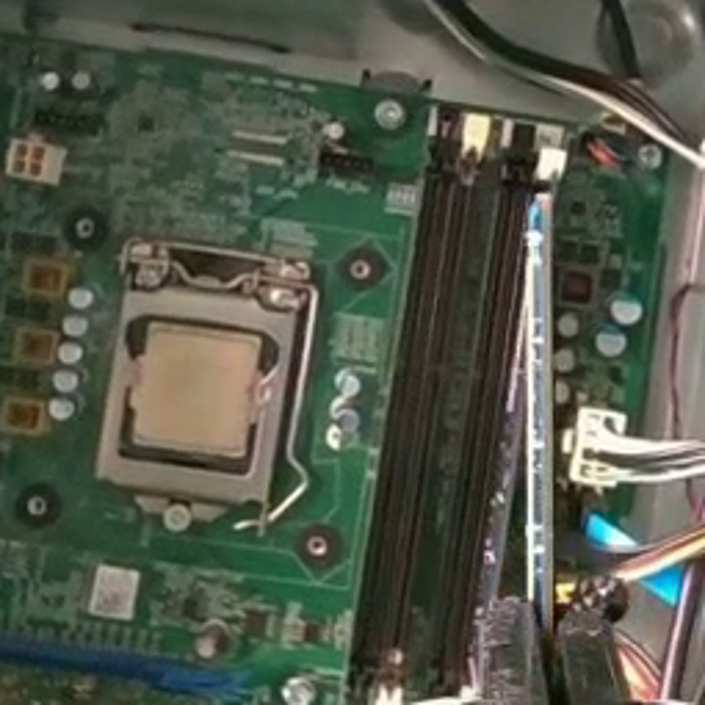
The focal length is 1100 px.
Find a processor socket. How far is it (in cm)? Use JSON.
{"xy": [217, 324], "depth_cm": 29.1}
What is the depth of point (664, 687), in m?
0.247
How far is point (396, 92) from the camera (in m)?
0.306
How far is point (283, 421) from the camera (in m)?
0.292
